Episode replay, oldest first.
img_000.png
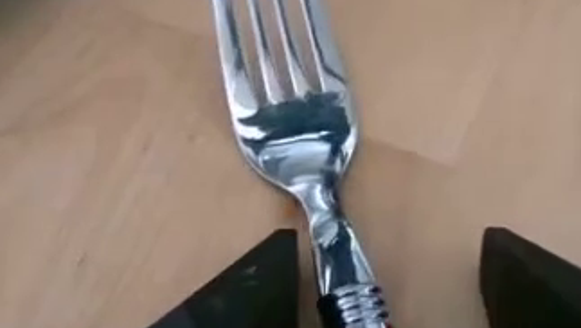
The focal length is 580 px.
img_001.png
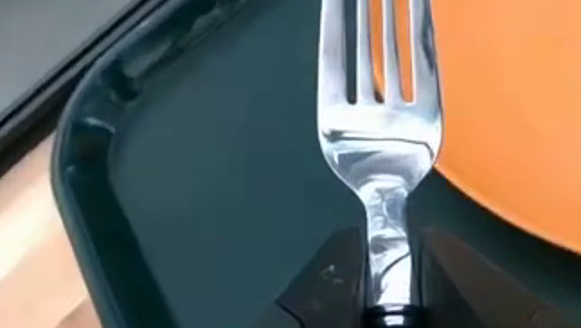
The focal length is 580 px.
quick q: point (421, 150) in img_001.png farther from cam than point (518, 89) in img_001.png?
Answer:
no
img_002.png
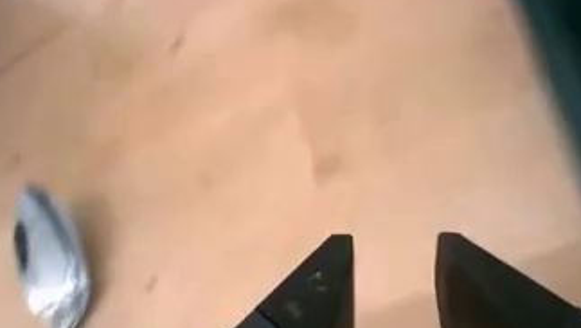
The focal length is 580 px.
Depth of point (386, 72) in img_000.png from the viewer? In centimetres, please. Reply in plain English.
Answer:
Point (386, 72) in img_000.png sits about 13.3 centimeters away.
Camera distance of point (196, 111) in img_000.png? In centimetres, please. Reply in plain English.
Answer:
I'd say 12.9 centimeters.
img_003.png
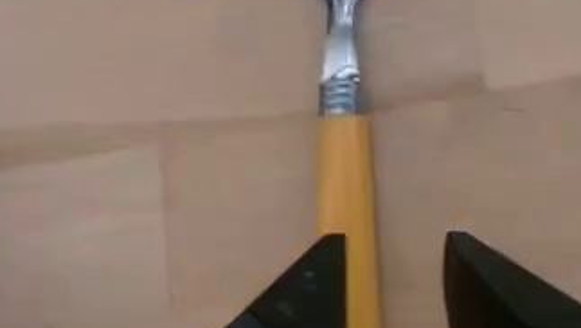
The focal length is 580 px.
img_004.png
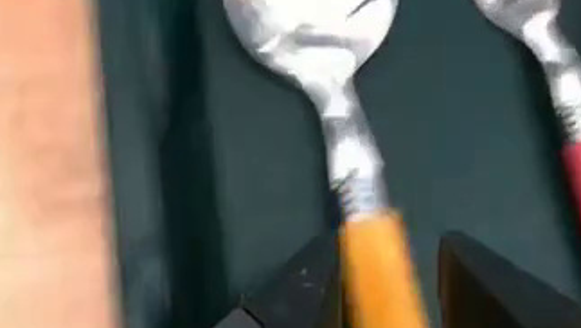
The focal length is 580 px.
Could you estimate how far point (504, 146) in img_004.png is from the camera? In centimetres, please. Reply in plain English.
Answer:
Roughly 14.3 centimeters.
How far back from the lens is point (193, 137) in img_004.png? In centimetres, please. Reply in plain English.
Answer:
It's about 13.1 centimeters away.
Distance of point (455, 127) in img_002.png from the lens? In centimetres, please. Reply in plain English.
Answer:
Roughly 16.7 centimeters from the viewpoint.
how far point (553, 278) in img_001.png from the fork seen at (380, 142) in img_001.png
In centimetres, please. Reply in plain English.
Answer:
~11.7 centimeters
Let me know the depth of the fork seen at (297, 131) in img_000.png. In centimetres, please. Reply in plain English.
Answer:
It's about 11.9 centimeters away.
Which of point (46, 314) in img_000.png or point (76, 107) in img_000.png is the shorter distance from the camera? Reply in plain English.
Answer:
Looks like point (46, 314) in img_000.png.
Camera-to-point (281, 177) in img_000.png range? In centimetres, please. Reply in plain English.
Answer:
11.3 centimeters, roughly.
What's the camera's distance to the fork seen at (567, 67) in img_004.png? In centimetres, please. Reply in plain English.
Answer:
Close to 14.5 centimeters.
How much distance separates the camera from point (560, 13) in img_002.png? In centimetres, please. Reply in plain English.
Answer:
Close to 15.6 centimeters.
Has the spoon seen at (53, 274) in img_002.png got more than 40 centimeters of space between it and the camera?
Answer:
no
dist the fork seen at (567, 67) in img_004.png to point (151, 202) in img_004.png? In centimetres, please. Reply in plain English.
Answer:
Around 10.8 centimeters, point to point.
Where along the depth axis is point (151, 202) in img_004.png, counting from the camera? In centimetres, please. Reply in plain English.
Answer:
11.4 centimeters, roughly.
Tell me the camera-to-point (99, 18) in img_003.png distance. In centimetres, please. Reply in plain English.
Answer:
It's roughly 15.7 centimeters from the lens.
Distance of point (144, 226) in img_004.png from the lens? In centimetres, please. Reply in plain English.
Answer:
It's roughly 11.2 centimeters from the lens.
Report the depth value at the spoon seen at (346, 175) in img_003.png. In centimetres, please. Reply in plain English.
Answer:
Depth: 12.5 centimeters.
